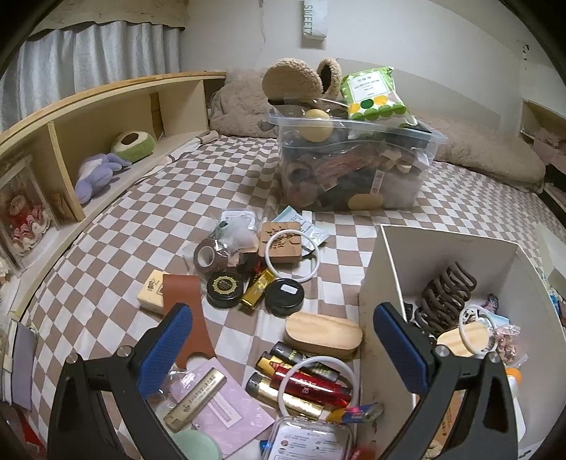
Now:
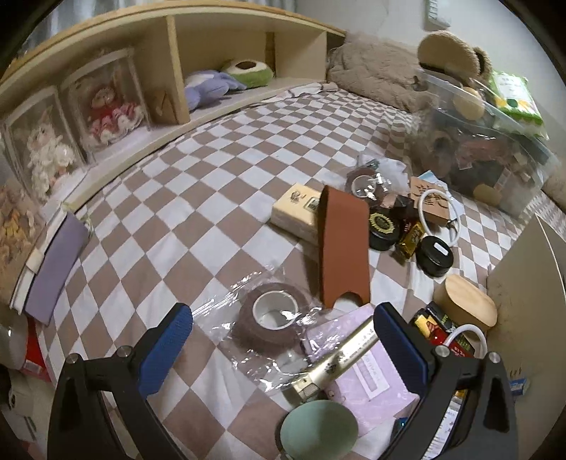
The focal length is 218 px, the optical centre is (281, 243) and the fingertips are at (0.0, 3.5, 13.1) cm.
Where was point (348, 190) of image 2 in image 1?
[195, 262]
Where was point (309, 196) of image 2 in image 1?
[161, 281]
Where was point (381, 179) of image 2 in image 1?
[219, 245]
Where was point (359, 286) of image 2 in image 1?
[202, 345]
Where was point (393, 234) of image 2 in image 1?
[236, 292]
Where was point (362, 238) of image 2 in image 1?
[196, 309]
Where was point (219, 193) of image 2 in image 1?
[108, 288]
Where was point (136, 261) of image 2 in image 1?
[68, 352]
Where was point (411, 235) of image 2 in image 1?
[255, 286]
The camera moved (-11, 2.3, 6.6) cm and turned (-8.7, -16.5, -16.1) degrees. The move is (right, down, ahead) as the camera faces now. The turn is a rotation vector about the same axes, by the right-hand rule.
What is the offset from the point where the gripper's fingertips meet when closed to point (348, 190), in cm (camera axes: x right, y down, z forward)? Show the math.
In image 1: (195, 262)
Lens distortion: too large to triangulate
Estimated depth ≈ 24.4 cm
Right of the camera ≈ 8.1 cm
Down from the camera ≈ -6.3 cm
From the fingertips = (right, down, depth) − fingertips = (8.1, -6.3, 24.4) − (0.0, 3.5, 13.1) = (8.1, -9.8, 11.3) cm
Between the fingers? no
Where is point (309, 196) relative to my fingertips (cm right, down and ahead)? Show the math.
In image 1: (161, 281)
Lens distortion: too large to triangulate
Estimated depth ≈ 22.0 cm
Right of the camera ≈ 3.0 cm
Down from the camera ≈ -4.8 cm
From the fingertips = (right, down, depth) − fingertips = (3.0, -4.8, 22.0) − (0.0, 3.5, 13.1) = (3.0, -8.3, 8.9) cm
Between the fingers? no
